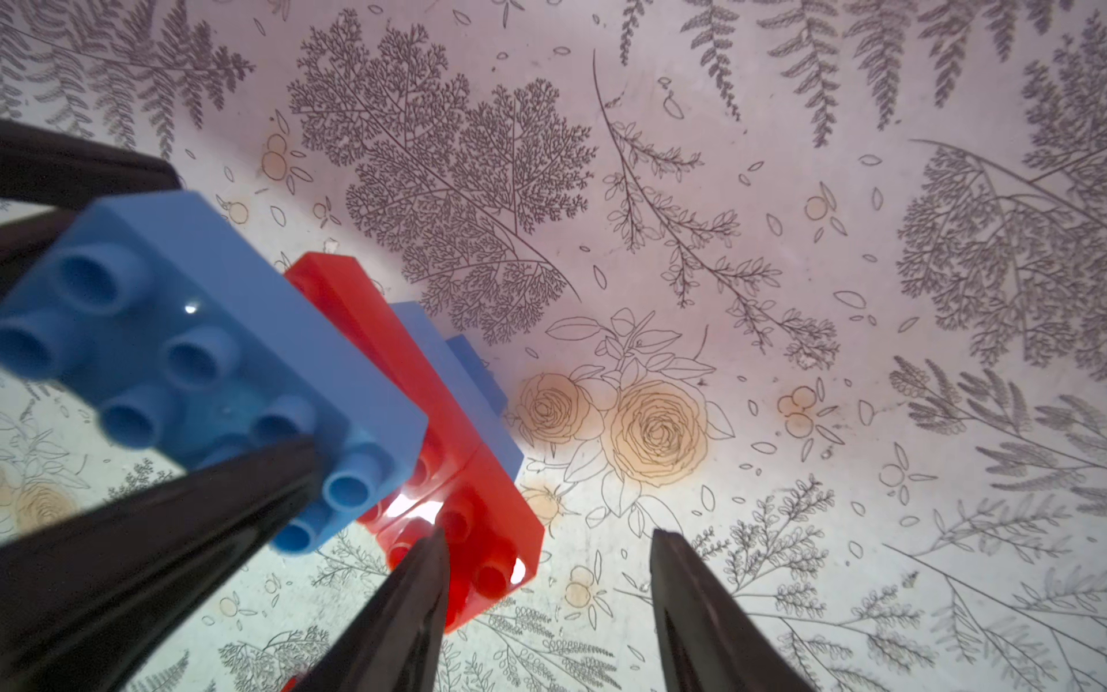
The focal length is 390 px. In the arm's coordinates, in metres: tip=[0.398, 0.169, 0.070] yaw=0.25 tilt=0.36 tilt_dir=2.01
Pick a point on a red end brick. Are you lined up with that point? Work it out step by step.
Red end brick: at (485, 538)
Going straight down, the gripper lands at: (570, 463)
Error right in the image ≈ -0.021 m
Error up in the image ≈ 0.004 m
Image right, in the arm's axes = (cos(yaw), sin(yaw)) = (cos(0.25), sin(0.25)) = (0.969, 0.247)
Image up, in the arm's axes = (-sin(yaw), cos(yaw)) = (-0.247, 0.969)
Move = error right · image right + error up · image up = -0.021 · (0.969, 0.247) + 0.004 · (-0.247, 0.969) = (-0.021, -0.001) m
New position = tip + move = (0.398, 0.169) + (-0.021, -0.001) = (0.377, 0.168) m
Length of the move = √((-0.021)² + (-0.001)²) = 0.021 m
Lined up (within 0.02 m)? 0.021 ≥ 0.02, so no
